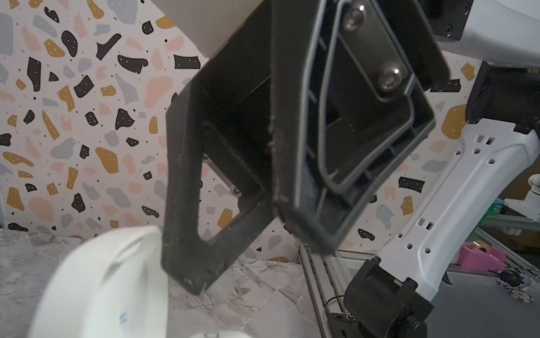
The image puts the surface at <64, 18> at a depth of 576 mm.
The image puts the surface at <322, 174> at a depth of 73 mm.
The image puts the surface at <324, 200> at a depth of 73 mm.
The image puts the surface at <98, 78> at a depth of 606 mm.
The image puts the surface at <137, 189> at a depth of 661 mm.
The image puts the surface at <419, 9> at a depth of 117 mm.
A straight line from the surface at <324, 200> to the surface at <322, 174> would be 6 mm long.
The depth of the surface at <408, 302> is 345 mm.
